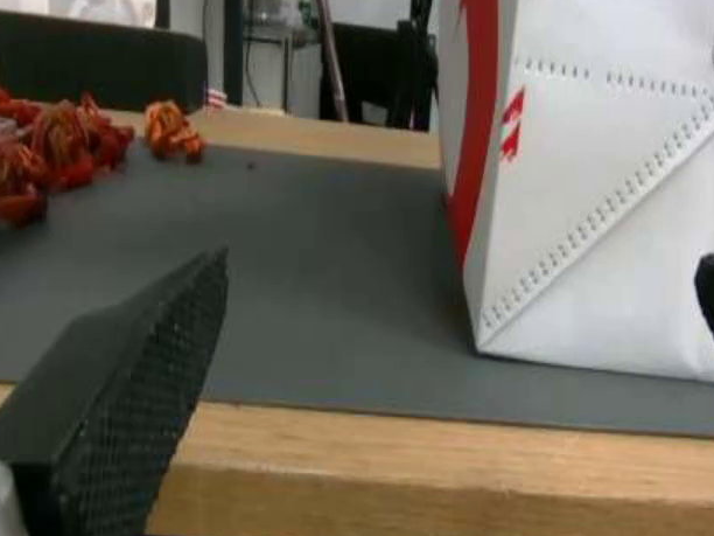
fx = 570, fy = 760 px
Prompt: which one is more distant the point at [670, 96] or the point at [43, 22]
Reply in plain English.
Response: The point at [43, 22] is farther.

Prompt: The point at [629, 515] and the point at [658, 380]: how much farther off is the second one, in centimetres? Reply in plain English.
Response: The point at [658, 380] is farther by 6.0 centimeters.

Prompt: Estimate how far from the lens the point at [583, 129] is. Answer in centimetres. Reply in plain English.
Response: Roughly 22.5 centimeters from the viewpoint.

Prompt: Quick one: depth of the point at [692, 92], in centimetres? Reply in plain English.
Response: Looks like 21.8 centimeters.

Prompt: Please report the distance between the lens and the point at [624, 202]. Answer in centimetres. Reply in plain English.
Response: 23.0 centimeters.

